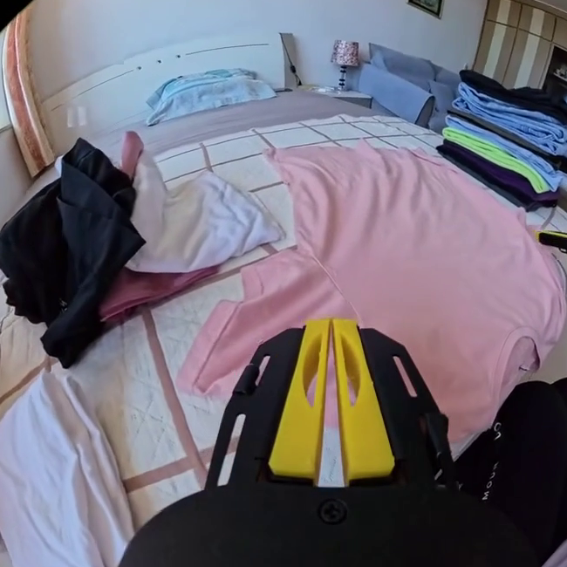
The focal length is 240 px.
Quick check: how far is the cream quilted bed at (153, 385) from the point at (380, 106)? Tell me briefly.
Straight line: 88.5 in.
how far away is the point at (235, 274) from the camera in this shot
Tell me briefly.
11.4 in or so.
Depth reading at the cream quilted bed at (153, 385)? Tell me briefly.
It's roughly 8.0 in from the lens.
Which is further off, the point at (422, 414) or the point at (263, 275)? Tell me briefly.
It would be the point at (263, 275).
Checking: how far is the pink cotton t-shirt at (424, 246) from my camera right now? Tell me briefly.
I'd say 12.0 in.
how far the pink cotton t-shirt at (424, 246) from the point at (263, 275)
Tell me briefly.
Somewhere around 8.8 in.
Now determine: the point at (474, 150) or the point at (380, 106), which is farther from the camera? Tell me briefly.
I'd go with the point at (380, 106).
